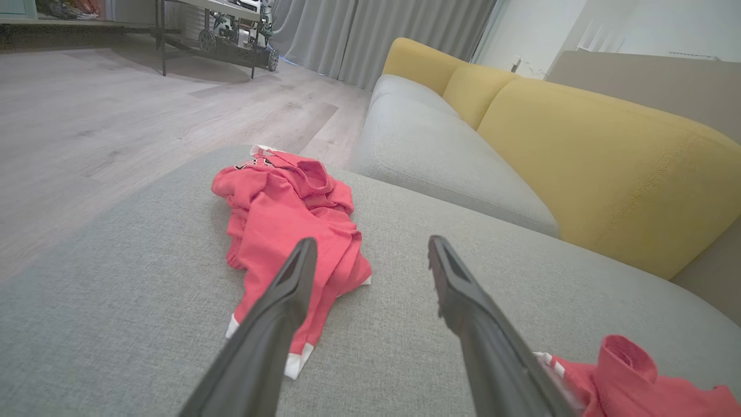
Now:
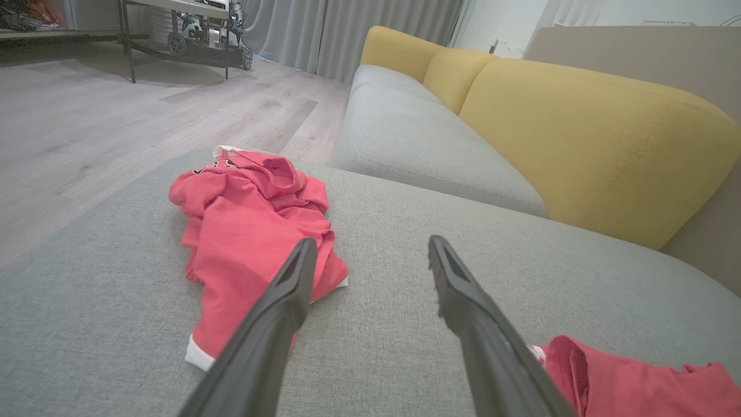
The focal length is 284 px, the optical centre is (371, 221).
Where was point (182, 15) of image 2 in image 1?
[214, 14]
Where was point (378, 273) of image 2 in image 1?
[398, 275]
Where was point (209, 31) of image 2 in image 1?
[239, 31]
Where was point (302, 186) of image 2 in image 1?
[331, 189]
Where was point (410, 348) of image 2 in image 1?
[425, 347]
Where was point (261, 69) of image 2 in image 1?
[286, 71]
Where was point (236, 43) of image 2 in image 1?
[264, 44]
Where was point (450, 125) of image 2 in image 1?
[468, 140]
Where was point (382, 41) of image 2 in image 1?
[406, 53]
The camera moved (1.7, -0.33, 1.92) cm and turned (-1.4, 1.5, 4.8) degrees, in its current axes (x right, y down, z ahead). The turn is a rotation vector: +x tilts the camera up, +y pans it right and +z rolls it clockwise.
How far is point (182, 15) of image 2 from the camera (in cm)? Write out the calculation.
Same point in image 1: (214, 14)
Lens distortion: too large to triangulate
Estimated depth: about 213.3 cm
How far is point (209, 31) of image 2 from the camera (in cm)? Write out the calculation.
Same point in image 1: (239, 31)
Lens distortion: small
With the camera's turn undone = (239, 31) rotated by (1.4, -1.5, -4.8) degrees = (211, 31)
Shift in x = 211 - 209 = 2 px, too small to triangulate
Estimated depth: about 229.6 cm
